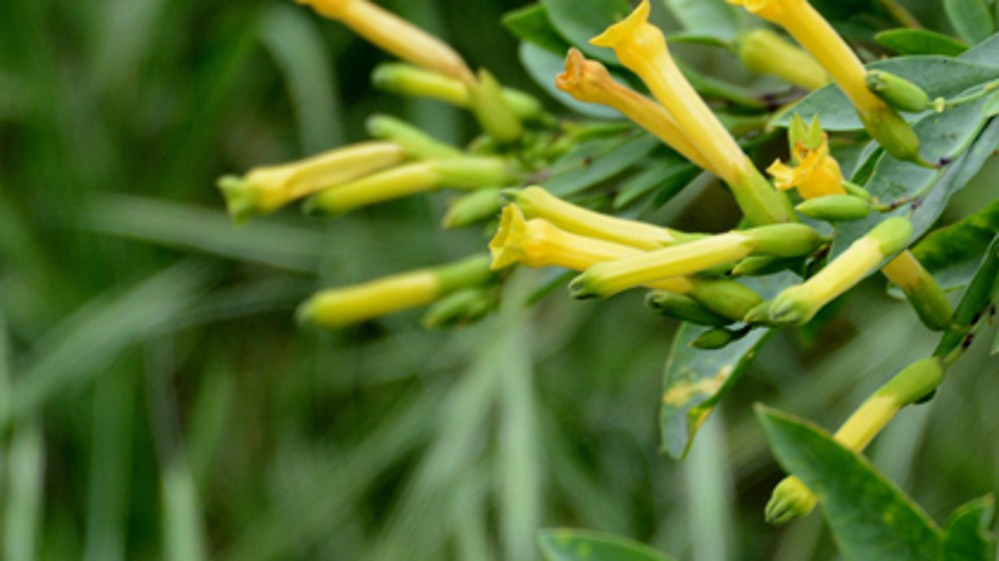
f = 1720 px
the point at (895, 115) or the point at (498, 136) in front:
The point at (895, 115)
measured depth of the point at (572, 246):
225 millimetres
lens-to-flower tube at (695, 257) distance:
217 millimetres
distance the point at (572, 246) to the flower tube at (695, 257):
18 millimetres
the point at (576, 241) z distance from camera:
226 millimetres
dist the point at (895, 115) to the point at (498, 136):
107 millimetres
